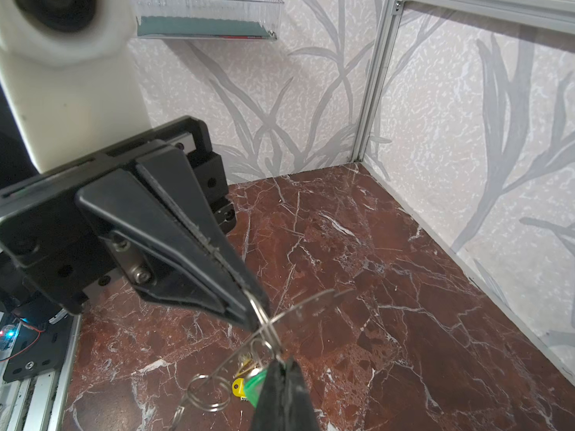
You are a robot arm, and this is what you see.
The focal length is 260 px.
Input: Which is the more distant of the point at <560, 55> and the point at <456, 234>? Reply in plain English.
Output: That's the point at <456, 234>.
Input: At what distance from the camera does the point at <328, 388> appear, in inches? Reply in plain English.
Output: That's 14.8 in.
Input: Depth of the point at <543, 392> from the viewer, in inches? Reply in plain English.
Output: Around 15.4 in.
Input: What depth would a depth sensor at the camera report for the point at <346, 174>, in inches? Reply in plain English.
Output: The point at <346, 174> sits about 30.2 in away.
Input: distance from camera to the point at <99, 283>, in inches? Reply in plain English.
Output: The camera is 5.2 in from the point at <99, 283>.
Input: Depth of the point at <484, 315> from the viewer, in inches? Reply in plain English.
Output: Around 18.6 in.
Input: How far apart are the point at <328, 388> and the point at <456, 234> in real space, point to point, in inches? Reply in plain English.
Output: I'd say 16.9 in.
